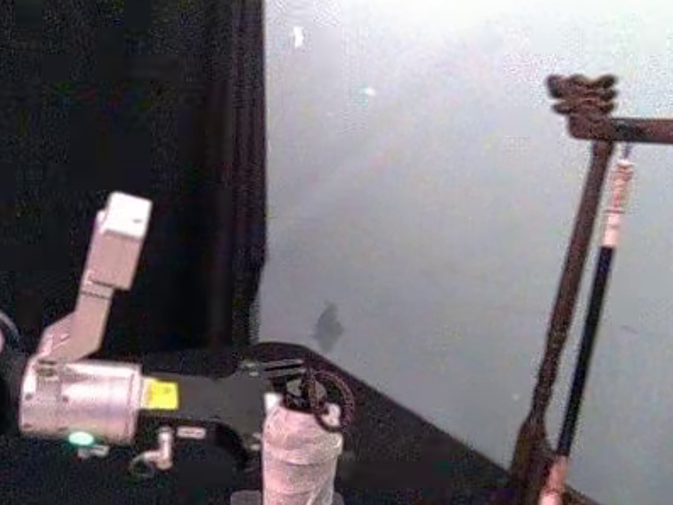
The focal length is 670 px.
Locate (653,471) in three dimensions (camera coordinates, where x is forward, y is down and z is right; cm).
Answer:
(57.4, 18.3, 26.1)

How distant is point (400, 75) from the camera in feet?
2.736

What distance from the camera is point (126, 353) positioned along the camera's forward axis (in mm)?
1074

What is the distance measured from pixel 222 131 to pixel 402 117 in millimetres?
360

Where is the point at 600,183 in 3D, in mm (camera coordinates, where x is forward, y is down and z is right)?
(432, -41, 160)

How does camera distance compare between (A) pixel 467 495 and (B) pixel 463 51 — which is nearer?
(A) pixel 467 495

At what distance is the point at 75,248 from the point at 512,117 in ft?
2.152

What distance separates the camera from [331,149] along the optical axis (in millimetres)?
958

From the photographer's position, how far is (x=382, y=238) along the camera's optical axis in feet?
2.847

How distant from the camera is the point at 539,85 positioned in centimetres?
66.8

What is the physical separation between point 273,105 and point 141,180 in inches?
9.59

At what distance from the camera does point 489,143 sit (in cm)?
72.0

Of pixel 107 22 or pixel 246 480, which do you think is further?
pixel 107 22

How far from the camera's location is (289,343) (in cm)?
104.6

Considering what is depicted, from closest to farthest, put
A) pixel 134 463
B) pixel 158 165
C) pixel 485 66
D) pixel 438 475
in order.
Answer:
1. pixel 134 463
2. pixel 438 475
3. pixel 485 66
4. pixel 158 165

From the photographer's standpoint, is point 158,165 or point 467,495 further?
point 158,165

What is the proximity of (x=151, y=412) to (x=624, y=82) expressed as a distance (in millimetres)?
469

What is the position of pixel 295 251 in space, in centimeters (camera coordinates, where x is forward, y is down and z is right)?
(104.5, -0.1, -6.5)

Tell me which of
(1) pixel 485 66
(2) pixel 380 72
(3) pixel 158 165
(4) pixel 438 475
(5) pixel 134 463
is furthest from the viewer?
(3) pixel 158 165

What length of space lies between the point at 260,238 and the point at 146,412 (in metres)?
0.695

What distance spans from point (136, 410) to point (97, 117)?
66.4cm

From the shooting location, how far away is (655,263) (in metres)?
0.577

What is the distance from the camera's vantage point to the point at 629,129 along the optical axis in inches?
16.03
